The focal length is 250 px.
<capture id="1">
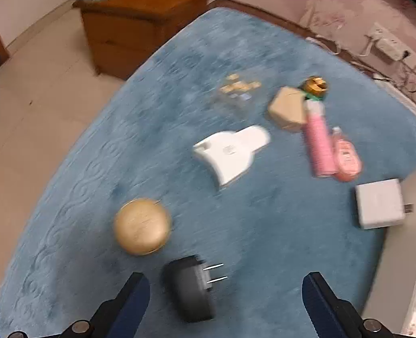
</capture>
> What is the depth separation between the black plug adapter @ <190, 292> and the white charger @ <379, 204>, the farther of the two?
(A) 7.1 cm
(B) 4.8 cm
(B) 4.8 cm
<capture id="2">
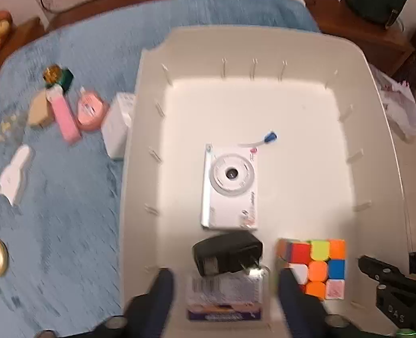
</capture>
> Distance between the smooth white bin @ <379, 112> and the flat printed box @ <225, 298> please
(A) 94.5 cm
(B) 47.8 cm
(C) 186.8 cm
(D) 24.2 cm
(D) 24.2 cm
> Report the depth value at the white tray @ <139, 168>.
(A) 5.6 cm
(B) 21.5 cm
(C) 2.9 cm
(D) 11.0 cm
(B) 21.5 cm
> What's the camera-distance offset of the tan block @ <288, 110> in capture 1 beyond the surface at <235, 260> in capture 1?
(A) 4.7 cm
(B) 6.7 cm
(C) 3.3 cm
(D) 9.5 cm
(B) 6.7 cm
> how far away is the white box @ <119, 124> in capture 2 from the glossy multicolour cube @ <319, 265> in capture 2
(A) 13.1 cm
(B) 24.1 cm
(B) 24.1 cm
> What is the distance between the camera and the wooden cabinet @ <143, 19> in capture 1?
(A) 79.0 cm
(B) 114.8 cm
(A) 79.0 cm
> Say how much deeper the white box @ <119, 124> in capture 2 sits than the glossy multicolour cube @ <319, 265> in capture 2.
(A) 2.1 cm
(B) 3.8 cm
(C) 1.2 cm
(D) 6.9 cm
(D) 6.9 cm
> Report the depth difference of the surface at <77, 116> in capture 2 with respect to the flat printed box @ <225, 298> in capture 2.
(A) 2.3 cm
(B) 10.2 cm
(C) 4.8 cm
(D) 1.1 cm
(B) 10.2 cm
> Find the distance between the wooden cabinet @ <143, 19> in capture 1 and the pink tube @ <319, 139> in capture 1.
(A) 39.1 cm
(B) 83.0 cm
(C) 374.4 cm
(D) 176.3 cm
(B) 83.0 cm
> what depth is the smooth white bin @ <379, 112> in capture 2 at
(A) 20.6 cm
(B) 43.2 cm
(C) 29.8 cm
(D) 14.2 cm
(A) 20.6 cm
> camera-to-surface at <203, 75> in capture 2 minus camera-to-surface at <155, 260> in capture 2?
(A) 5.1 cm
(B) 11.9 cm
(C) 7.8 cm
(C) 7.8 cm
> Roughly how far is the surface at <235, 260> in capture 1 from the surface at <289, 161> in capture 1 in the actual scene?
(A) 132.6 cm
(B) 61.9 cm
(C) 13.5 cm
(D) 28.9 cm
(C) 13.5 cm
